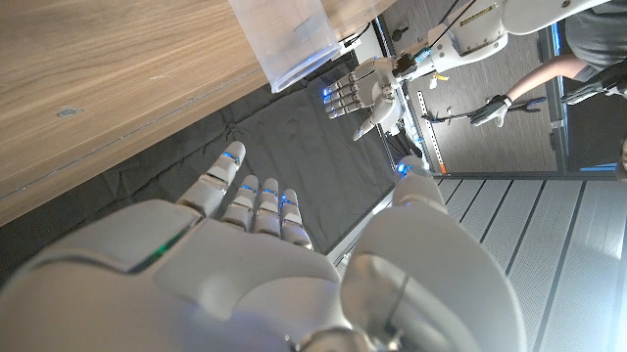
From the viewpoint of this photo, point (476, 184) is 2.08 m away.
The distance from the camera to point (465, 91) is 1.81 m.
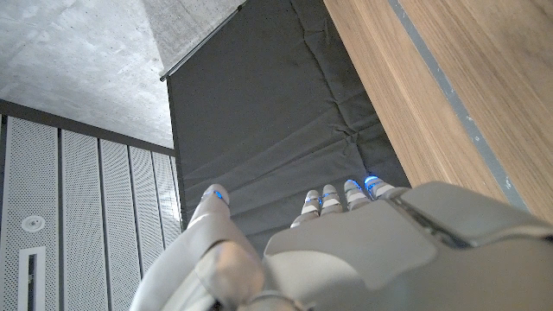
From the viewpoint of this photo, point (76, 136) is 1.25 m away.
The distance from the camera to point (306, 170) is 0.66 m.
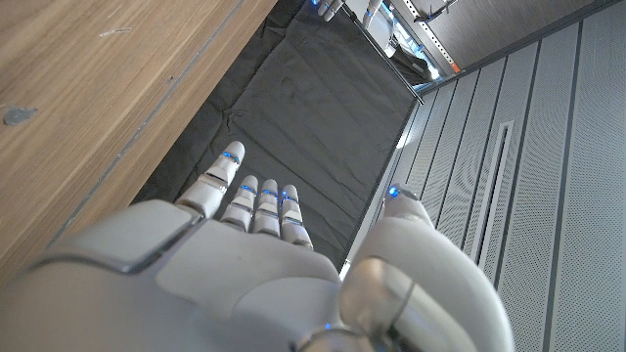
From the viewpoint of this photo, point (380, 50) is 1.14 m away.
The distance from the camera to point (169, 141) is 0.57 m.
